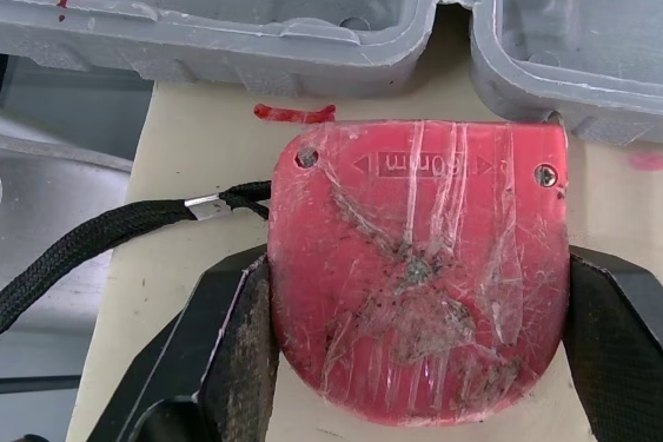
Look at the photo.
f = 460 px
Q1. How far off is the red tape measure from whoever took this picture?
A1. 86 mm

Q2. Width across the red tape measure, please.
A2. 57 mm

